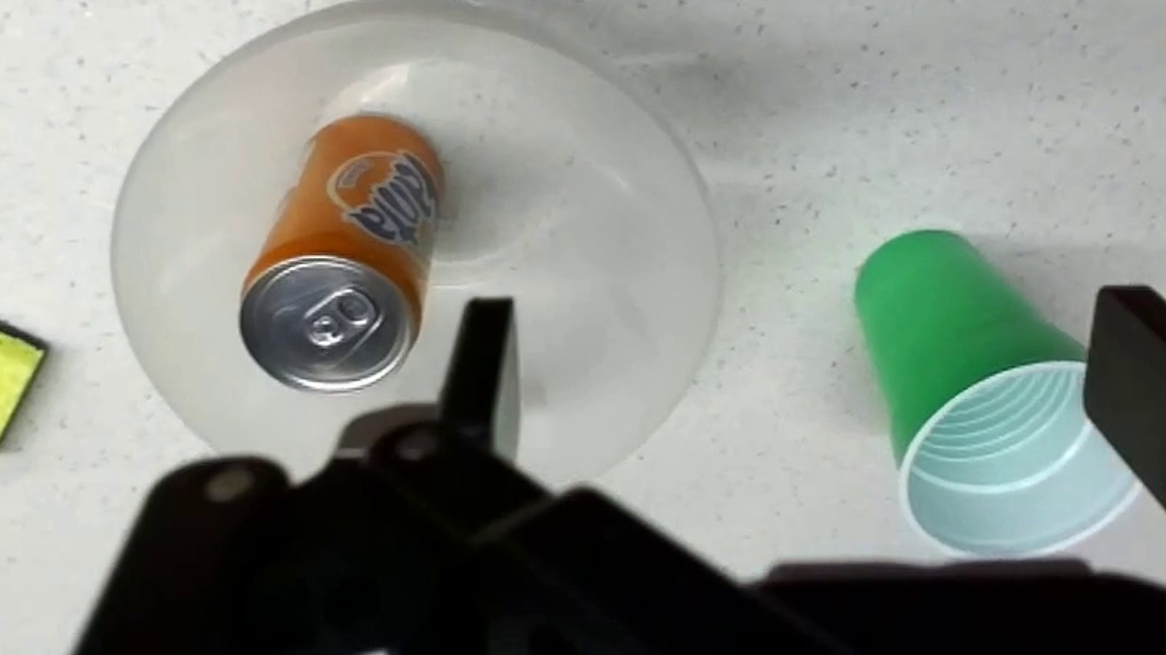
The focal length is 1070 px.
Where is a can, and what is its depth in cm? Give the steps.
Location: (361, 241)
Edges: (265, 240), (428, 266)
Size in pixels = sqrt((428 - 265)^2 + (266 - 240)^2) = 165 px
Physical size: about 5.2 cm
Depth = focal length * physical size / size in pixels = 1070 * 5.2 / 165 = 33.7 cm
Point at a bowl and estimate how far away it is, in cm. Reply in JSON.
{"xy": [594, 285], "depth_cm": 45.7}
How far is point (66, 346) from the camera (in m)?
0.454
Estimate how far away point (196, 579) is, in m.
0.092
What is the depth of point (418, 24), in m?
0.359
